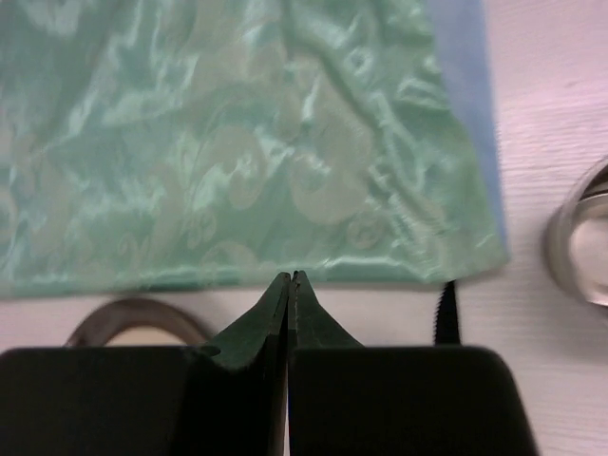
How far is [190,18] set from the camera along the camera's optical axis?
312 mm

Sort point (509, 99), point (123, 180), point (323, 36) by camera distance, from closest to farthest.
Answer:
point (509, 99), point (323, 36), point (123, 180)

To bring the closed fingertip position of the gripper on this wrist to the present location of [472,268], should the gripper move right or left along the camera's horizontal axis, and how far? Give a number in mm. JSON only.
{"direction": "right", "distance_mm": 96}

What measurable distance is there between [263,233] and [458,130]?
14.9 cm

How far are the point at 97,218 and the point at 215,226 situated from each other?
0.148 m

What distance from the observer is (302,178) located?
10.63 inches

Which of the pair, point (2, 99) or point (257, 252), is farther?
point (2, 99)

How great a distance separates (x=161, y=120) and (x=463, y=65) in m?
0.252

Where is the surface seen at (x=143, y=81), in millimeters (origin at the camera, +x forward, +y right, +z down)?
(348, -151, -140)

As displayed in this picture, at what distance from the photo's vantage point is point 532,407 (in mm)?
212

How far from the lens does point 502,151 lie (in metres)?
0.225

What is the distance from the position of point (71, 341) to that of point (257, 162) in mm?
246

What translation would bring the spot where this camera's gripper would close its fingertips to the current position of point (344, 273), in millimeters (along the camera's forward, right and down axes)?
(98, 30, 9)

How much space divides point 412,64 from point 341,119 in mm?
57

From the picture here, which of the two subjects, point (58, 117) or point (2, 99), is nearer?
point (58, 117)

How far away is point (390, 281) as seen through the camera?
0.780 ft

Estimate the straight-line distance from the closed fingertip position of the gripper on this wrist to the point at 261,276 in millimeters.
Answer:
128

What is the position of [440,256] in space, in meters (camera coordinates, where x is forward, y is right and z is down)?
(0.213, 0.076, 0.015)

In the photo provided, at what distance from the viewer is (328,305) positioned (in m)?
0.268

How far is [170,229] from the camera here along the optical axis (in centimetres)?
32.6

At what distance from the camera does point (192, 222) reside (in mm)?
316

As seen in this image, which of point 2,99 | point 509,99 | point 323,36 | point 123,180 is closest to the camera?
point 509,99

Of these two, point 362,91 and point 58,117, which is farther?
point 58,117

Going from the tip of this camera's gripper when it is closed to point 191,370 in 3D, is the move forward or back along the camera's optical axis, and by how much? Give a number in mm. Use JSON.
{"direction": "back", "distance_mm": 116}

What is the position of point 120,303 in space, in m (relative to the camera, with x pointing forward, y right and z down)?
(0.320, -0.159, 0.062)

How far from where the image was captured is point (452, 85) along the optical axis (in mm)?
237

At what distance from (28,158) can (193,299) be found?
0.916ft
